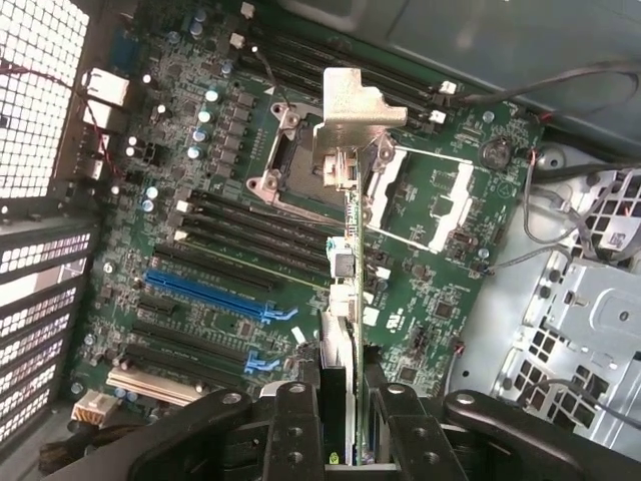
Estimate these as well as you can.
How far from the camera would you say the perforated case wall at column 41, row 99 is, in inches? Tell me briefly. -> Approximately 8.4in.
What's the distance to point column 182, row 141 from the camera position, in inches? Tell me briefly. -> The depth is 11.0in.
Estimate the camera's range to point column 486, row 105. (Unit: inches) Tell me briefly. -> About 11.3in from the camera.
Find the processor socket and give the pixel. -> column 300, row 165
